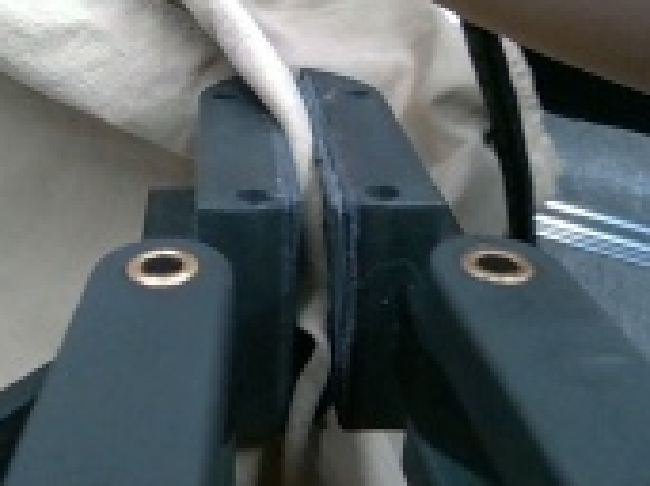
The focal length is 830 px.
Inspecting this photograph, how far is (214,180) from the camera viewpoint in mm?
93

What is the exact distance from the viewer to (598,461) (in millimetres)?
59

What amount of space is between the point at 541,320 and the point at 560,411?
12 millimetres

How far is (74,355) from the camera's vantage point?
0.07 meters

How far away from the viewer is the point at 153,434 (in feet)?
0.19

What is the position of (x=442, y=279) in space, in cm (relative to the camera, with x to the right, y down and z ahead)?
(1.1, 0.3, 8.0)

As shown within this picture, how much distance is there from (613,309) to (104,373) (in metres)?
1.18

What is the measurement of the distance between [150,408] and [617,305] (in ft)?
3.90

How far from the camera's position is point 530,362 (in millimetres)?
69

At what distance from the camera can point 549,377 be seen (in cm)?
6.7

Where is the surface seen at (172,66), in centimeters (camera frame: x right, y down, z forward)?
(-2.4, -2.8, 12.8)

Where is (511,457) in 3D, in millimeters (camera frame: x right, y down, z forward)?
(14, 16, 66)

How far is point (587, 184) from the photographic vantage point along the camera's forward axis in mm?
1331

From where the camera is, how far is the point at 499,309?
7.6cm

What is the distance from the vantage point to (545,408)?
0.06 metres
